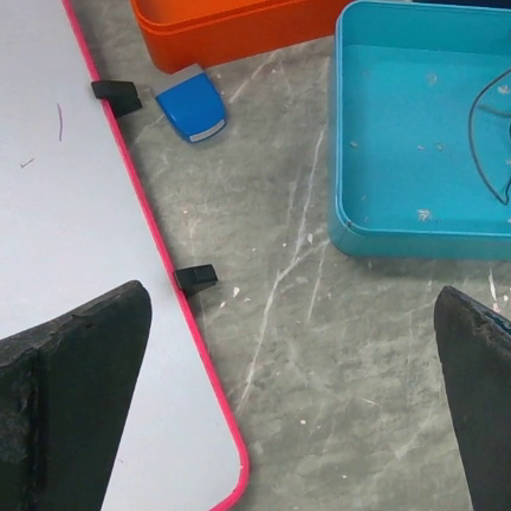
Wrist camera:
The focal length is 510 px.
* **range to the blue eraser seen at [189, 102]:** 15.2 inches
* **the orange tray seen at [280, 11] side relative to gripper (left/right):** Left
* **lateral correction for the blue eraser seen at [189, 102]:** Left
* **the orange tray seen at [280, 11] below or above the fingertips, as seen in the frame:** Above
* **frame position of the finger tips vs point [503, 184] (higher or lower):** Lower
